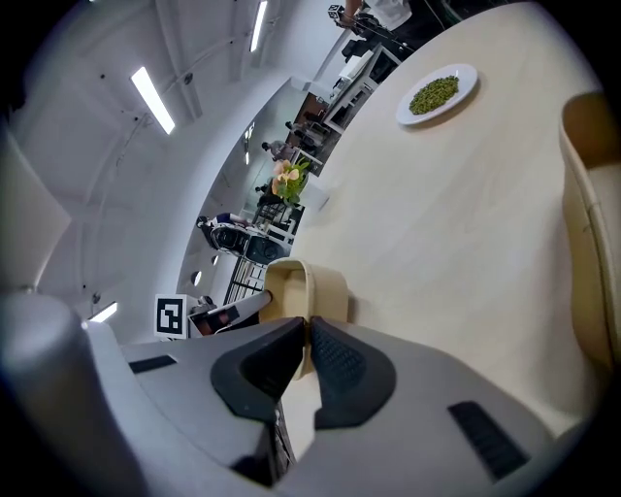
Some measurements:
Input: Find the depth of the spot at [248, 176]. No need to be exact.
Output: Approximately 155 in.
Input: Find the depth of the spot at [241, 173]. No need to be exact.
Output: Approximately 151 in.
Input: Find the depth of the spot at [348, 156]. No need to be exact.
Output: Approximately 14 in.
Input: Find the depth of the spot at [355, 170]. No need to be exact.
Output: Approximately 11 in.
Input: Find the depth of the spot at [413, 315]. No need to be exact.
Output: Approximately 4 in.
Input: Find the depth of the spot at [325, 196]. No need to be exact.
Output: Approximately 14 in.
